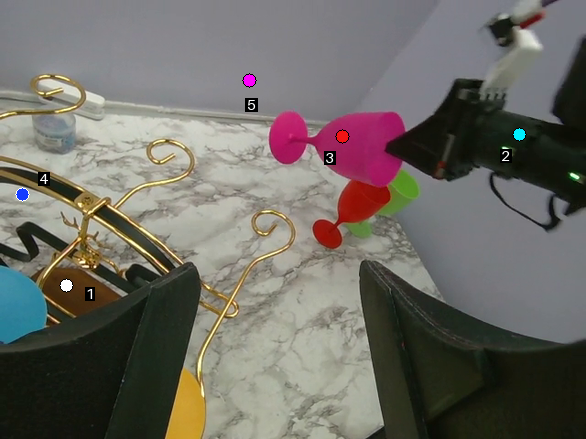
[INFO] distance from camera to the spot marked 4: 52.9 cm
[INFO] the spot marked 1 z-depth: 47.5 cm
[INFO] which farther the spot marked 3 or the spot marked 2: the spot marked 3
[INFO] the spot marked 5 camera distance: 81.6 cm
